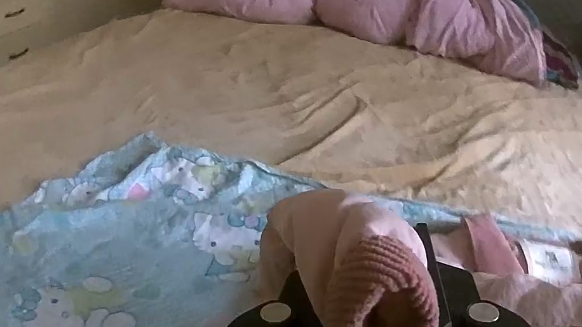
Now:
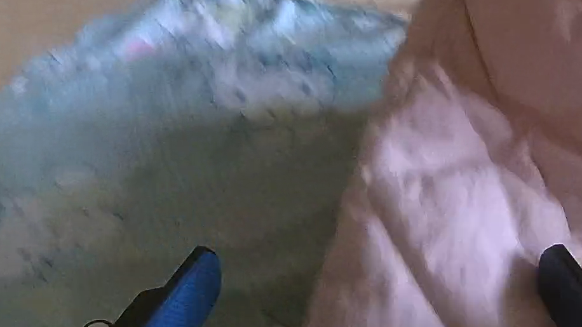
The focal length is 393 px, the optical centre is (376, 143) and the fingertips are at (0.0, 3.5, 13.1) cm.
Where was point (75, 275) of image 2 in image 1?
out of view
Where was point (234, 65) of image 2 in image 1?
[209, 220]
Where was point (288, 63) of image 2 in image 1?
[246, 223]
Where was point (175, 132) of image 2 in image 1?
[168, 262]
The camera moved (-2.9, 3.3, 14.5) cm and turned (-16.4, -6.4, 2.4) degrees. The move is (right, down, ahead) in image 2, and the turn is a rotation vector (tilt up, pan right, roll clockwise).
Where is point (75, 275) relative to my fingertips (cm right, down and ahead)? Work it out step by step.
Same point in image 1: out of view, so can't triangulate
Depth by eye ≈ 16.3 cm
Right of the camera ≈ -16.9 cm
Down from the camera ≈ 7.4 cm
From the fingertips = (right, down, depth) - fingertips = (-16.9, 7.4, 16.3) - (0.0, 3.5, 13.1) = (-16.9, 3.9, 3.2) cm
Between the fingers? no
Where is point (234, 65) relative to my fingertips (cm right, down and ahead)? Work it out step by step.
Same point in image 1: (209, 220)
Lens distortion: too large to triangulate
Depth by eye ≈ 29.4 cm
Right of the camera ≈ -11.3 cm
Down from the camera ≈ -6.2 cm
From the fingertips = (right, down, depth) - fingertips = (-11.3, -6.2, 29.4) - (0.0, 3.5, 13.1) = (-11.3, -9.7, 16.3) cm
Between the fingers? no
